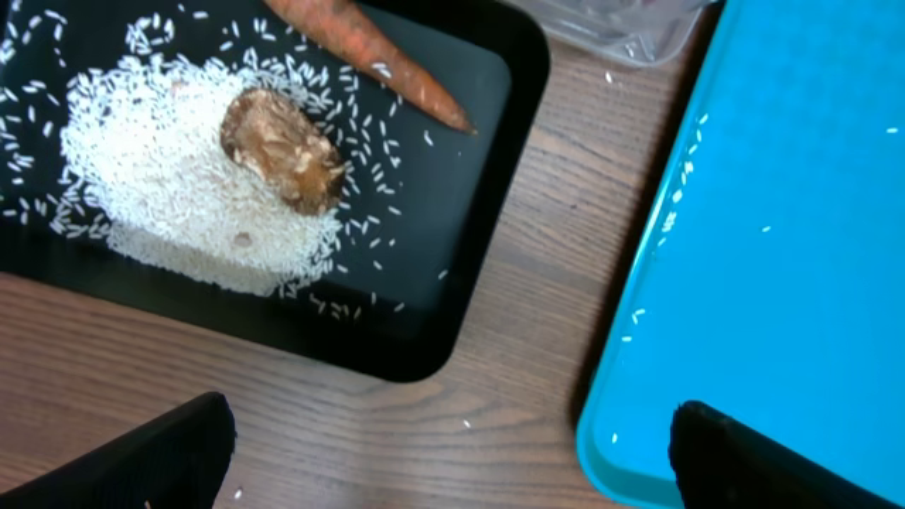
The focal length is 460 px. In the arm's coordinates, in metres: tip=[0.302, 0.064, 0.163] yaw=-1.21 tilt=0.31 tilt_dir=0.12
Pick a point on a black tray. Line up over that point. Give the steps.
Black tray: at (475, 41)
Spot straight below the gripper: (428, 270)
Offset right in the picture ≈ 0.024 m
Offset up in the picture ≈ 0.122 m
Picture right, in the arm's axes = (cos(yaw), sin(yaw)) = (cos(-1.21), sin(-1.21)) = (0.353, -0.936)
Picture up, in the arm's axes = (-sin(yaw), cos(yaw)) = (0.936, 0.353)
Move = offset right × picture right + offset up × picture up = 0.024 × (0.353, -0.936) + 0.122 × (0.936, 0.353) = (0.123, 0.021) m
New position = tip + move = (0.302, 0.064) + (0.123, 0.021) = (0.425, 0.085) m
Length of the move = √(0.123² + 0.021²) = 0.125 m
Lined up to begin with (within 0.02 m)? 0.125 ≥ 0.02, so no
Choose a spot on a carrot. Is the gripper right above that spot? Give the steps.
Carrot: at (334, 23)
Spot straight below the gripper: (428, 270)
Offset right in the picture ≈ -0.046 m
Offset up in the picture ≈ 0.123 m
Picture right, in the arm's axes = (cos(yaw), sin(yaw)) = (cos(-1.21), sin(-1.21)) = (0.353, -0.936)
Picture up, in the arm's axes = (-sin(yaw), cos(yaw)) = (0.936, 0.353)
Move = offset right × picture right + offset up × picture up = -0.046 × (0.353, -0.936) + 0.123 × (0.936, 0.353) = (0.099, 0.086) m
New position = tip + move = (0.302, 0.064) + (0.099, 0.086) = (0.401, 0.150) m
Length of the move = √(0.099² + 0.086²) = 0.131 m
Lined up (within 0.02 m)? 0.131 ≥ 0.02, so no
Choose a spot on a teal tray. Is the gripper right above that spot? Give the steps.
Teal tray: at (758, 330)
Spot straight below the gripper: (428, 270)
Offset right in the picture ≈ 0.205 m
Offset up in the picture ≈ -0.038 m
Picture right, in the arm's axes = (cos(yaw), sin(yaw)) = (cos(-1.21), sin(-1.21)) = (0.353, -0.936)
Picture up, in the arm's axes = (-sin(yaw), cos(yaw)) = (0.936, 0.353)
Move = offset right × picture right + offset up × picture up = 0.205 × (0.353, -0.936) + (-0.038) × (0.936, 0.353) = (0.037, -0.205) m
New position = tip + move = (0.302, 0.064) + (0.037, -0.205) = (0.339, -0.141) m
Length of the move = √(0.037² + (-0.205)²) = 0.208 m
Lined up (within 0.02 m)? 0.208 ≥ 0.02, so no
